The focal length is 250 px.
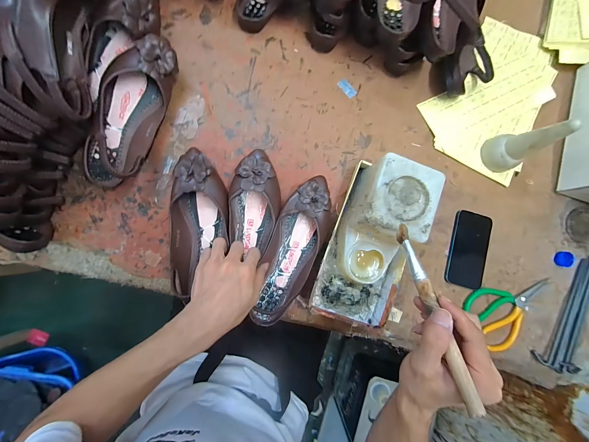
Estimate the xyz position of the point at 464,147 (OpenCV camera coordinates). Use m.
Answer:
(0.344, -0.150, 0.517)

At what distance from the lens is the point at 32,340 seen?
1.044 meters

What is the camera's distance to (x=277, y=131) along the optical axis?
0.489 m

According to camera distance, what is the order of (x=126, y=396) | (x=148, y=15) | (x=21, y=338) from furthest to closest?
(x=21, y=338), (x=148, y=15), (x=126, y=396)

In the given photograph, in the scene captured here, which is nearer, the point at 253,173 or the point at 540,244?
the point at 253,173

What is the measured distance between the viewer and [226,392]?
0.420 meters

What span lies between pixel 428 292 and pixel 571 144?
53.6cm

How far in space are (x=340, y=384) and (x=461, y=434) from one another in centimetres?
43.4

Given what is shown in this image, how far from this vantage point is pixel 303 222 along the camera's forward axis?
18.37 inches

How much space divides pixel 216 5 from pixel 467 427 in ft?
4.168

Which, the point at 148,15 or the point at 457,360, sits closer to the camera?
the point at 457,360

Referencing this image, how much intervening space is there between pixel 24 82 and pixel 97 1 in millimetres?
176

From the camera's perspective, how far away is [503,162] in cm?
49.3

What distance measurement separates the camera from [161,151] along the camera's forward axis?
0.467m

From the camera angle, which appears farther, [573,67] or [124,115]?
[573,67]

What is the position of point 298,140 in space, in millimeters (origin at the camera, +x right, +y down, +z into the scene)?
(8, -155, 490)

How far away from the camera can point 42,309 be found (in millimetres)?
1073

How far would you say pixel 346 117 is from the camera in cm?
50.5

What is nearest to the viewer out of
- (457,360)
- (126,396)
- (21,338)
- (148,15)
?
(457,360)

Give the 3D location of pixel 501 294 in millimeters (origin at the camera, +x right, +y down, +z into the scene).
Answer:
(399, 141, 490)

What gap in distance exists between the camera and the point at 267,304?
439 mm

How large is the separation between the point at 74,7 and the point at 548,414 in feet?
3.891

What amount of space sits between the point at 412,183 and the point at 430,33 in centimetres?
27.7
